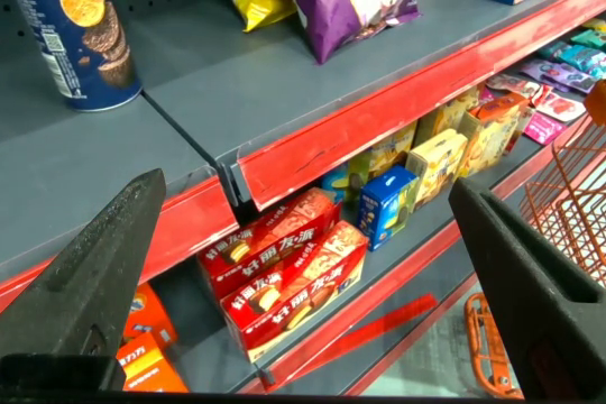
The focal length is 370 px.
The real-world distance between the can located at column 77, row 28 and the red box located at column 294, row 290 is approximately 0.393 m.
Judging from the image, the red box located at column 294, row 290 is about 0.243 m long.
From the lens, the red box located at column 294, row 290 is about 0.521 m away.
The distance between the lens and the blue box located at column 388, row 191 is 0.613 m.
